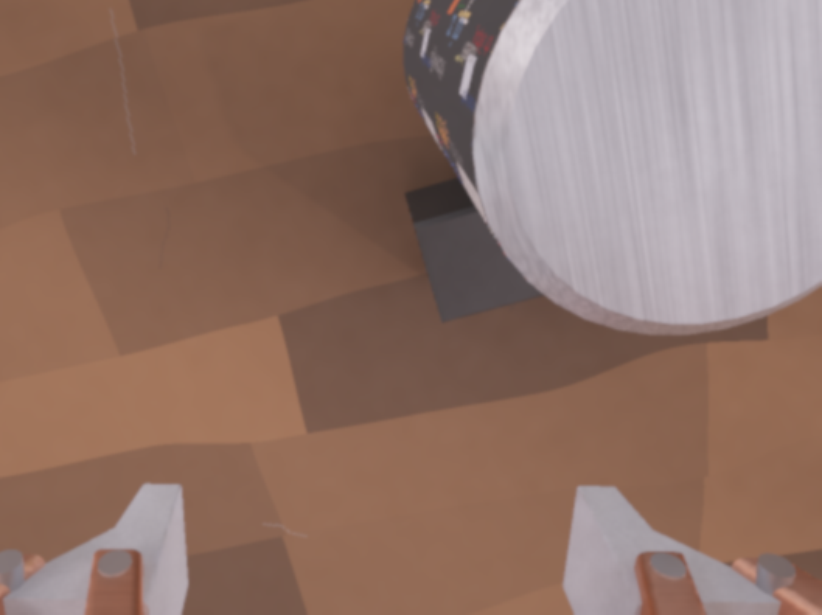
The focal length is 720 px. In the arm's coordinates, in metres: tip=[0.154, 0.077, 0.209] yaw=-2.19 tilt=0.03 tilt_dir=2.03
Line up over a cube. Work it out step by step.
Cube: pixel (463, 253)
Where the gripper would land: (356, 265)
Error right in the picture: about 0.029 m
Error up in the picture: about 0.017 m
Picture right, in the arm's axes = (cos(yaw), sin(yaw)) = (cos(-2.19), sin(-2.19)) = (-0.580, -0.814)
Picture up, in the arm's axes = (-sin(yaw), cos(yaw)) = (0.814, -0.580)
Move = error right * picture right + error up * picture up = 0.029 * (-0.580, -0.814) + 0.017 * (0.814, -0.580) = (-0.003, -0.033) m
Target = tip + move = (0.154, 0.077) + (-0.003, -0.033) = (0.151, 0.044) m
Distance to move = sqrt((-0.003)^2 + (-0.033)^2) = 0.033 m
Lined up before the move (within 0.02 m)? 0.033 >= 0.02, so no
